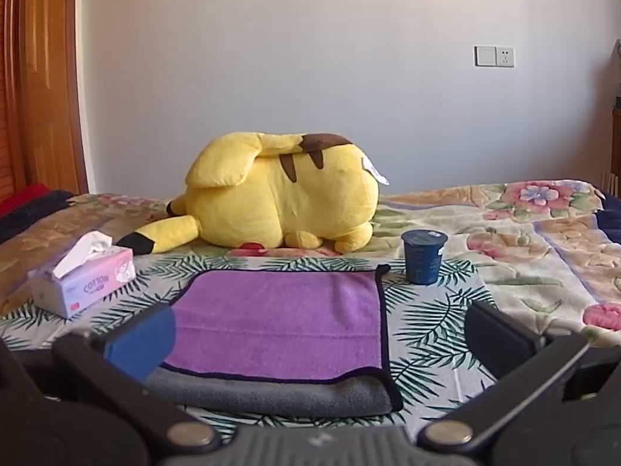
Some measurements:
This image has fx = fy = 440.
1. Which way would a fan aimed from the blue cup near (423,245) at the plush toy near (255,189) push the air, right or left as seen by the camera?
left
2. Suppose a bug flipped the camera feed horizontally. Would the blue cup near (423,245) then show up to the right or left of the plush toy near (255,189)?
left
3. If the tissue box near (64,296) were pushed to the left in the image, would it end up nearer the photo's centre?
no
